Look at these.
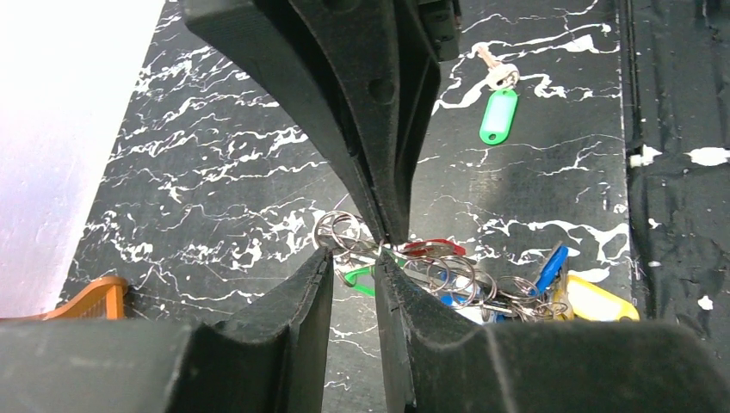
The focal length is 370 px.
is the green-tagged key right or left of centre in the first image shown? right
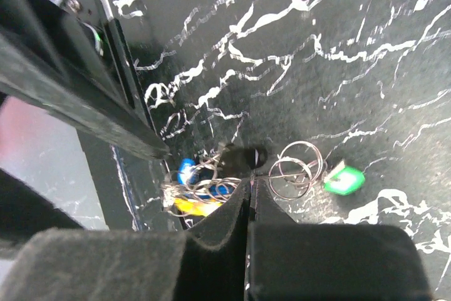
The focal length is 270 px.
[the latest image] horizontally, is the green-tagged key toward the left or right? right
